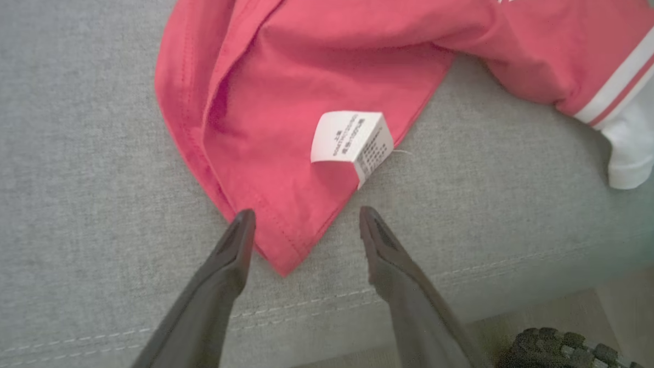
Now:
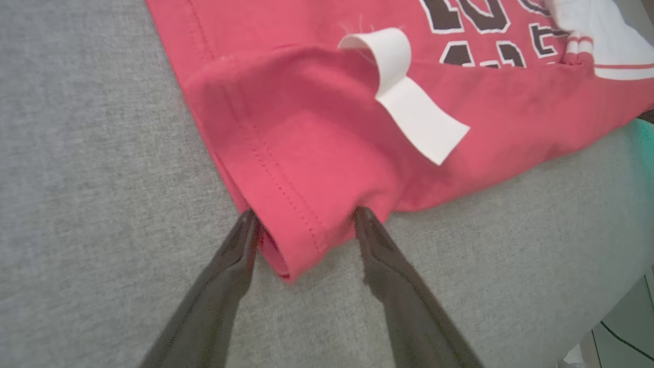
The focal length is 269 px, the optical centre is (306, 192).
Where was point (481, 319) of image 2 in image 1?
[466, 110]
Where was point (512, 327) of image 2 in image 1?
[511, 135]
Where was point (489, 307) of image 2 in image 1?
[474, 102]
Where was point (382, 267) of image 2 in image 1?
on the gripper
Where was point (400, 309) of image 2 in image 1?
on the gripper
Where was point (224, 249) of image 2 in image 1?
on the gripper
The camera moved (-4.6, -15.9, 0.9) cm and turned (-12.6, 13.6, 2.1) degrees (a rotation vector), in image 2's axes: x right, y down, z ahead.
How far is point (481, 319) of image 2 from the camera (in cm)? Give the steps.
Match in image 1: (466, 110)
Lens distortion: small
Without the rotation = (466, 110) rotated by (12.6, -13.6, -2.1) degrees = (395, 48)
Disparity in y = 48 - 319 = -271 px
Pixels from centre = 48 - 192 = -144 px
Depth = (focal length × move down - pixels from centre × move ahead) / disparity = (269 × (-15.9) - (-144) × 0.9) / (-271) = (-4277.1 - (-129.6)) / (-271) = -4147.5 / (-271) = 15.3 cm
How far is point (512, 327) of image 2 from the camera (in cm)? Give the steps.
Match in image 1: (511, 135)
Lens distortion: too large to triangulate
Estimated depth ≈ 16.1 cm
